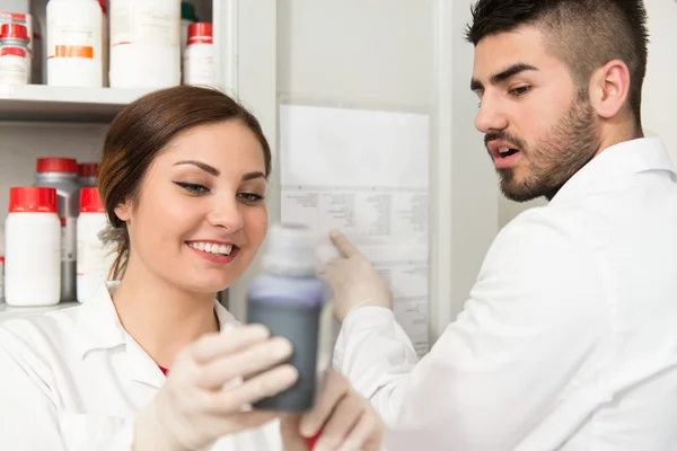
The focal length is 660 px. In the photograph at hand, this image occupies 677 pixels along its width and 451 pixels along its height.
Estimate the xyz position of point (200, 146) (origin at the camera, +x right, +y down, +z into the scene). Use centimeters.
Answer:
(-22, -13, 107)

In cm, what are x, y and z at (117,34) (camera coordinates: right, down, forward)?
(-42, -37, 127)

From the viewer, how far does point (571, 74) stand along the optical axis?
1.20 metres

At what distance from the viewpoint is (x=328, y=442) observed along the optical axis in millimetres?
709

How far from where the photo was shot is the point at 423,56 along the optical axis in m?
1.50

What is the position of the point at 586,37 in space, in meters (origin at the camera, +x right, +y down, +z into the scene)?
(0.45, -0.34, 1.20)

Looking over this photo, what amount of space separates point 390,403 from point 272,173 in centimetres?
52

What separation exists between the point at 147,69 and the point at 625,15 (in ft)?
2.98

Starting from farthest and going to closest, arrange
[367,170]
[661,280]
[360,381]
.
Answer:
[367,170], [360,381], [661,280]

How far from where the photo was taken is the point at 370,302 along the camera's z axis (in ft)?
4.54

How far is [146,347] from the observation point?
3.77 ft

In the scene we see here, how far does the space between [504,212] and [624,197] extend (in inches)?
33.0

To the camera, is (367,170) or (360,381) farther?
(367,170)

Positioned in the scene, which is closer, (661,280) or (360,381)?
(661,280)

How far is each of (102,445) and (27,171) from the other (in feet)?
3.03

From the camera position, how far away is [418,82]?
1.50m

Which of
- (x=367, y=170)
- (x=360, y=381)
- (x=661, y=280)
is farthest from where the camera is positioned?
(x=367, y=170)

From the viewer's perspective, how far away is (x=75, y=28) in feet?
4.13

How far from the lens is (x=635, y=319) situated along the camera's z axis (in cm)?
101

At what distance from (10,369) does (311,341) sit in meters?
0.64

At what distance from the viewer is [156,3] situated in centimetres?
127

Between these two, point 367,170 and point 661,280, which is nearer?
point 661,280

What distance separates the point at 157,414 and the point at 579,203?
73cm
